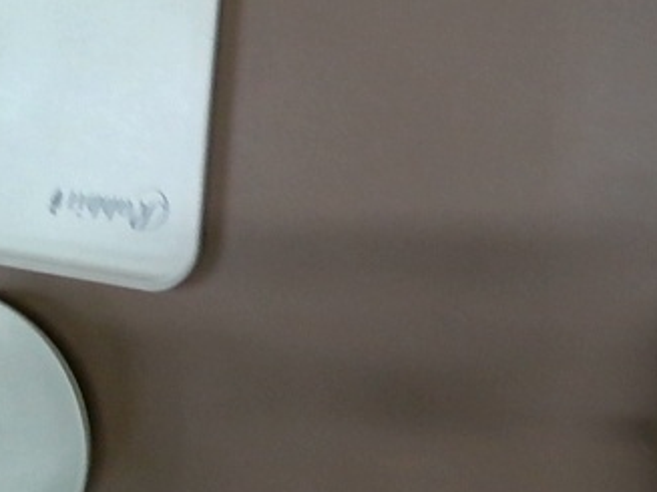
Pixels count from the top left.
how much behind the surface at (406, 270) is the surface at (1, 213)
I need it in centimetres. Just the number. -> 10.0
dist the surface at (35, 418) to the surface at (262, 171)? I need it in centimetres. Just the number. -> 24.3
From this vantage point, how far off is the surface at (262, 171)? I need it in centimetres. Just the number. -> 49.2
